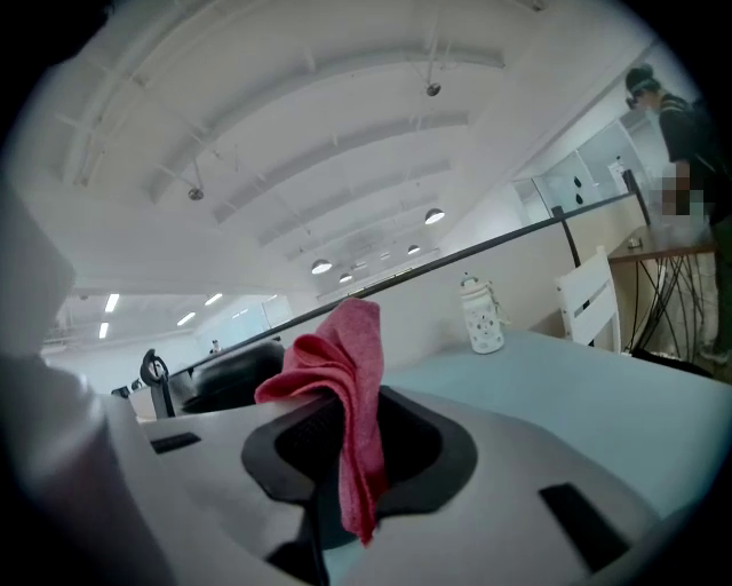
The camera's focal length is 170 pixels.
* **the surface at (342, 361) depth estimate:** 0.1 metres
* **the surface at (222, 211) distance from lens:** 2.5 metres
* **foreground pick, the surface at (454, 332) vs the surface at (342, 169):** The surface at (454, 332)
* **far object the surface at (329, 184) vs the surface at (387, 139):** The surface at (329, 184)
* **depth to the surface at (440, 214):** 3.6 metres
